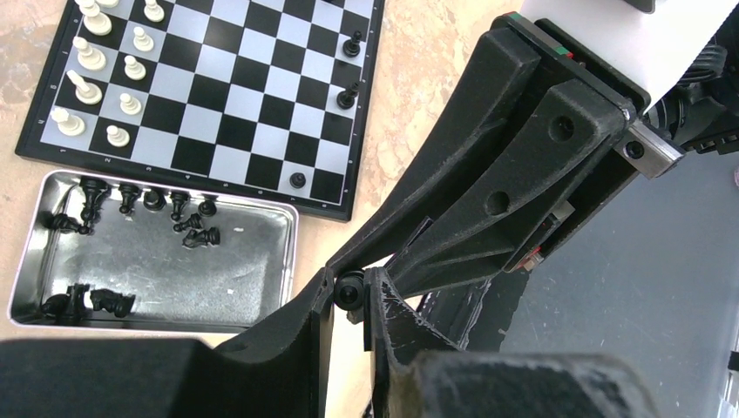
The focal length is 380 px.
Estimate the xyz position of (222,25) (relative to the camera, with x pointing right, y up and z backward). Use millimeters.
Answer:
(-150, 184, -366)

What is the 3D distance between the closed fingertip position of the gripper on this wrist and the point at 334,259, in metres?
0.025

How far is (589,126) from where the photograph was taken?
0.352 ft

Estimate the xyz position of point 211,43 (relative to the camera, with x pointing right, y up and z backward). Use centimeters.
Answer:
(-15.8, 16.3, -36.0)

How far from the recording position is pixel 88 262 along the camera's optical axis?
1.022 ft

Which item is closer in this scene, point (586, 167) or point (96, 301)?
point (586, 167)

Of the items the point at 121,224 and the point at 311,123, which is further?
the point at 311,123

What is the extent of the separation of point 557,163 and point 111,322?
1.145ft

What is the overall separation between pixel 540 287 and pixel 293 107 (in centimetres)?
36.7

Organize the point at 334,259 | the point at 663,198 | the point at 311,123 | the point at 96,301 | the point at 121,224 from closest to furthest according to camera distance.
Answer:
the point at 334,259
the point at 96,301
the point at 121,224
the point at 311,123
the point at 663,198

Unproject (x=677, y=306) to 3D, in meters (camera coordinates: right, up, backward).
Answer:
(0.454, -0.140, -0.556)

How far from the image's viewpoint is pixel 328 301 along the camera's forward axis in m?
0.110

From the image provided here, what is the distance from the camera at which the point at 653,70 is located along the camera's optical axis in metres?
0.111

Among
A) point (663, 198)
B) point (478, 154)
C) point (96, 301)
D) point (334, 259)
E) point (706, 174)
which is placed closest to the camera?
point (478, 154)

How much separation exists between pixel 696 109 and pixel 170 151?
36.9cm

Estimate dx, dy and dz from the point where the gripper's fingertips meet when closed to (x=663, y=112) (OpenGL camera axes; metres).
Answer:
(0.132, 0.068, -0.011)

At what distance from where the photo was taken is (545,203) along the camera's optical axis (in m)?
0.140

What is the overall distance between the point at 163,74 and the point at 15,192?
0.153 meters

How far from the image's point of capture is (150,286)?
0.326 metres

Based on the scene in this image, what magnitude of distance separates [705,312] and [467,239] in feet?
2.124

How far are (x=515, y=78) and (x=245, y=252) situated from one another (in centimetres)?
30.1

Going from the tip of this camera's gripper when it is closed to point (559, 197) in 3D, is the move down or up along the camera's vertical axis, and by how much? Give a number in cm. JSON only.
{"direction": "up", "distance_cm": 3.0}

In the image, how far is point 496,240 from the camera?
0.164 m

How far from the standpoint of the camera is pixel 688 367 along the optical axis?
54.5 cm

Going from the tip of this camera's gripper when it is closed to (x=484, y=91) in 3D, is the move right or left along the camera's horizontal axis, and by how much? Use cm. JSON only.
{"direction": "right", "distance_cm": 4.7}

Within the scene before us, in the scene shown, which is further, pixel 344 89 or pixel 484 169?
pixel 344 89

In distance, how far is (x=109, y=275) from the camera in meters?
0.316
